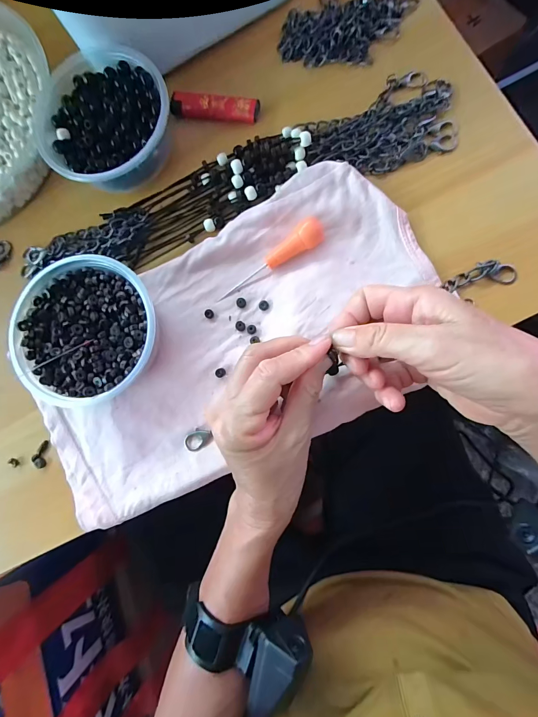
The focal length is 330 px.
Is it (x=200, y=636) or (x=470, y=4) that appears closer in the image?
(x=200, y=636)

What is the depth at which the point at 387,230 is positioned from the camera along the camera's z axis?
0.869 ft

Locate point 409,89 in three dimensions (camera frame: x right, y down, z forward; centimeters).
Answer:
(11.9, -22.8, 28.1)

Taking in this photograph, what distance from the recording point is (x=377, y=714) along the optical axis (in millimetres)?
214

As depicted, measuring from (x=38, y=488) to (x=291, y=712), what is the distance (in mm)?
326

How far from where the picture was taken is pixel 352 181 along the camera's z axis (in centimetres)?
26.5

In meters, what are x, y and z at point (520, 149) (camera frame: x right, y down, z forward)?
(0.200, -0.167, 0.264)

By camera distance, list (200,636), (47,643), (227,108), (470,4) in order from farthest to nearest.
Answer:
1. (470,4)
2. (47,643)
3. (227,108)
4. (200,636)

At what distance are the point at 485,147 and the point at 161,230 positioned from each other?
278 mm

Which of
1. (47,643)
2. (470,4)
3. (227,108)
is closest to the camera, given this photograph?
(227,108)

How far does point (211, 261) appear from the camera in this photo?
279 millimetres

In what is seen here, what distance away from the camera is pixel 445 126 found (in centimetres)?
27.4

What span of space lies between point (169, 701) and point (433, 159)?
1.546 ft

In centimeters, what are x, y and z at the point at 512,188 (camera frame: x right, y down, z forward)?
(19.0, -13.3, 25.9)

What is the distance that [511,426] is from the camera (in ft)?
0.599

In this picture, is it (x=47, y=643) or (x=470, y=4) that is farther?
(x=470, y=4)

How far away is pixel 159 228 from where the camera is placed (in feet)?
0.958

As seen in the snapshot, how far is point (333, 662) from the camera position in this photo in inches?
10.57

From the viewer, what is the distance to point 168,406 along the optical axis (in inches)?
10.69

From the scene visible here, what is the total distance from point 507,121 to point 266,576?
415mm

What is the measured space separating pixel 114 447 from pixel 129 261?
160mm
